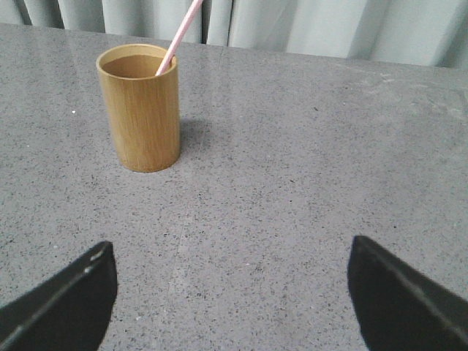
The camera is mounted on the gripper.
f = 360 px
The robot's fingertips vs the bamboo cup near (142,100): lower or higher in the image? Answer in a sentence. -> In the image, the robot's fingertips appear lower than the bamboo cup near (142,100).
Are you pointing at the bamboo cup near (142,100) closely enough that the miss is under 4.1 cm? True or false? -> False.
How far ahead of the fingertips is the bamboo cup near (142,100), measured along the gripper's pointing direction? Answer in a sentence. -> Measured along the approach axis, the fingertips are short of the bamboo cup near (142,100) by 26.8 cm.
